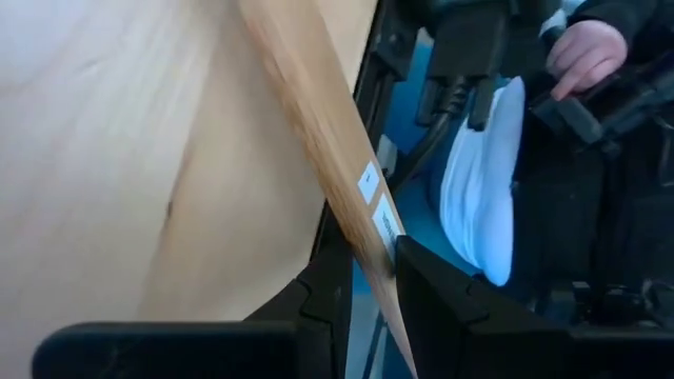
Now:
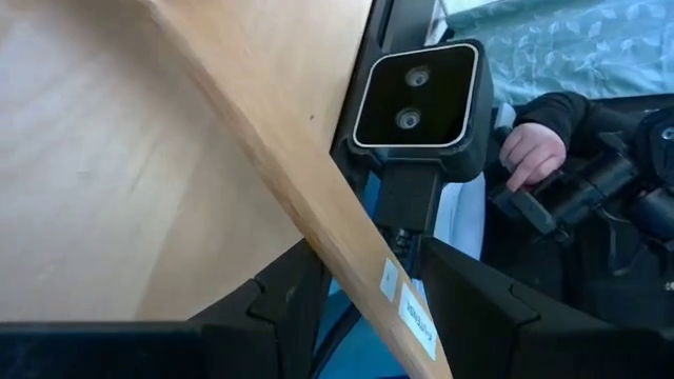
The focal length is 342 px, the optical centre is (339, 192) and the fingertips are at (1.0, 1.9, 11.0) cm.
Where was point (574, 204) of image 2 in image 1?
[628, 111]
